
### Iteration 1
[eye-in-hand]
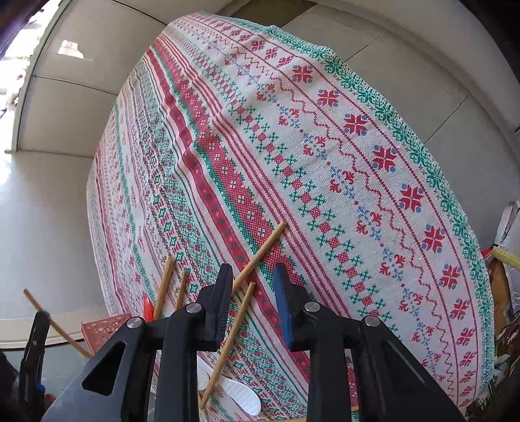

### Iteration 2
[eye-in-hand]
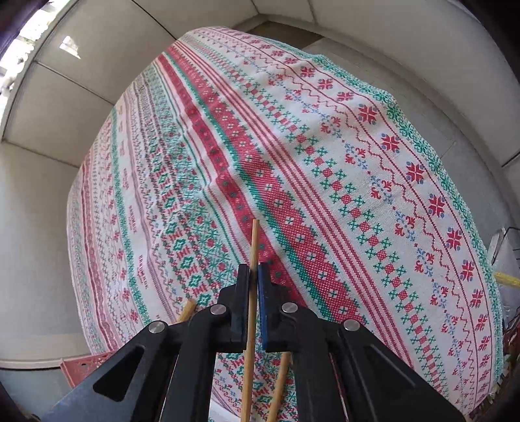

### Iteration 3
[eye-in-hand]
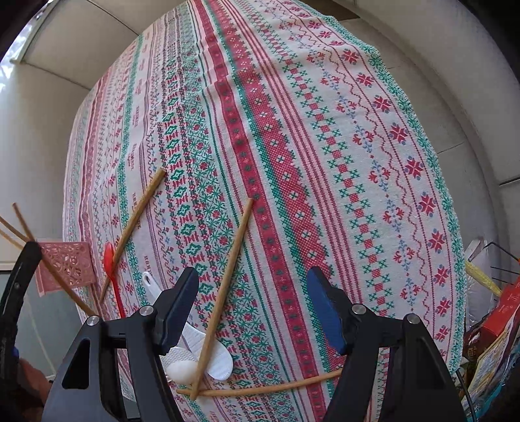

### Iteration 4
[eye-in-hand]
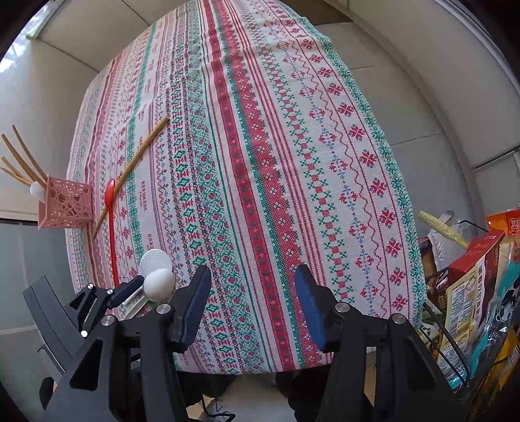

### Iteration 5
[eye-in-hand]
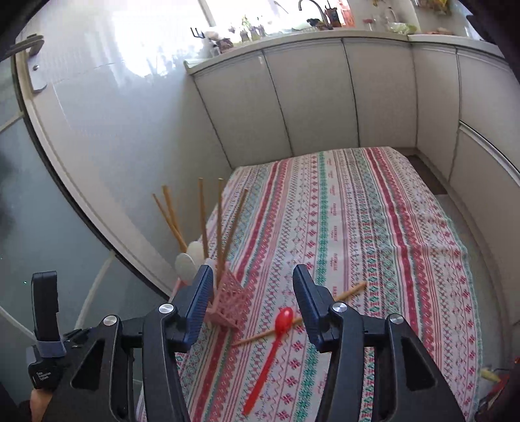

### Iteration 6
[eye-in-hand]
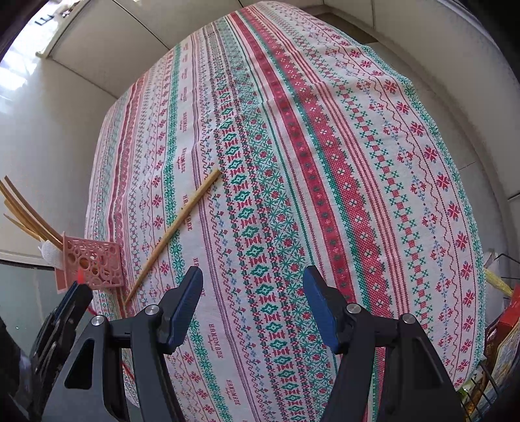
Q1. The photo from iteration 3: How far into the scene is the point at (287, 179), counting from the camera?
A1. roughly 143 mm

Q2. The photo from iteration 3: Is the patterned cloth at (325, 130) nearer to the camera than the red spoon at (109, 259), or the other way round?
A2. the patterned cloth

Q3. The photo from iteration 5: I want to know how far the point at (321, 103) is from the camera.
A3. roughly 861 mm

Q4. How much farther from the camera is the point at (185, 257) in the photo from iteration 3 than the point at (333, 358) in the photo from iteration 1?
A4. 119 mm

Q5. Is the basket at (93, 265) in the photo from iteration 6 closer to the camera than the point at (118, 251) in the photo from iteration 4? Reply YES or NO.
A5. YES

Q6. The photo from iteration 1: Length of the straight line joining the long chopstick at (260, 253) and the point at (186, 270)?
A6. roughly 90 mm

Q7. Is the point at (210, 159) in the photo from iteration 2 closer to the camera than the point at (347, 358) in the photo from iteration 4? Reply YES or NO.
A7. NO

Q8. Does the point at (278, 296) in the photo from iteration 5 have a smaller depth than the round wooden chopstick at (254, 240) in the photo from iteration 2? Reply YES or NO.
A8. NO

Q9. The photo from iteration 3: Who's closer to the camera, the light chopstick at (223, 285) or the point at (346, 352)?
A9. the point at (346, 352)

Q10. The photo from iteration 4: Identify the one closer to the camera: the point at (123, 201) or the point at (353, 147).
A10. the point at (353, 147)

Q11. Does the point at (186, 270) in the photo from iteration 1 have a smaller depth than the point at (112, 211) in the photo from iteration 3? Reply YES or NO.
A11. YES

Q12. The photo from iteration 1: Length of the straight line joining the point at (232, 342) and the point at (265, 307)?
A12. roughly 58 mm

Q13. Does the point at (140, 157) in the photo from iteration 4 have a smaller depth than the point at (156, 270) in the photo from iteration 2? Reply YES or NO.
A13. NO

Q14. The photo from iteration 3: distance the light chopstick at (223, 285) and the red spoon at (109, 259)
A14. roughly 168 mm

